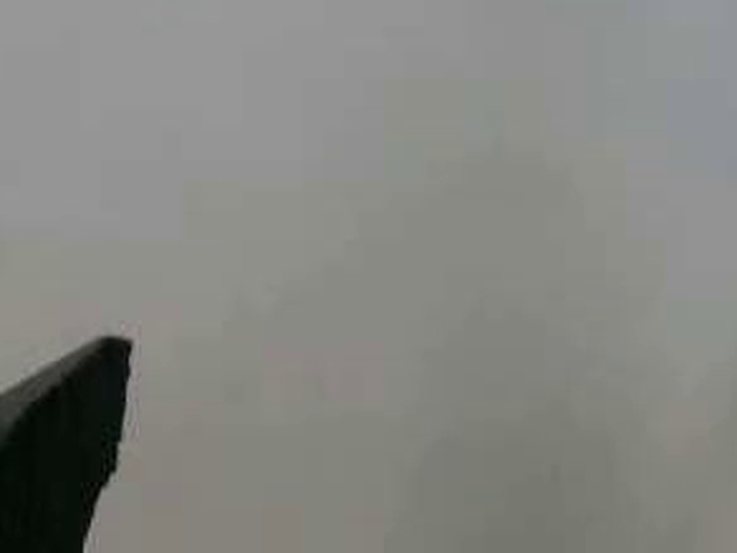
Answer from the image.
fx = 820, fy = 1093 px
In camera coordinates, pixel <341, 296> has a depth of 0.522 m.
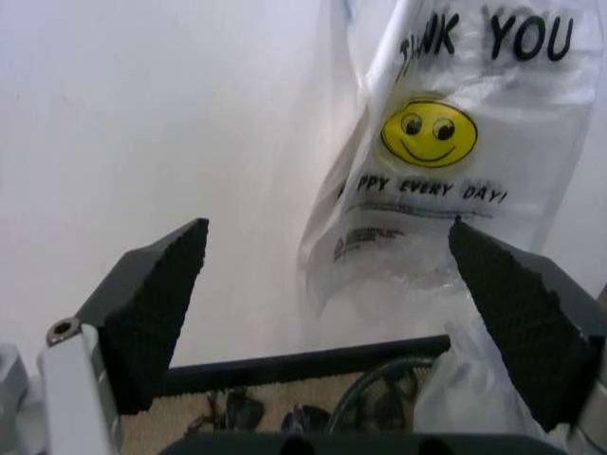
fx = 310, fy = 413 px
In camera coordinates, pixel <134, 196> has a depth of 0.376 m.
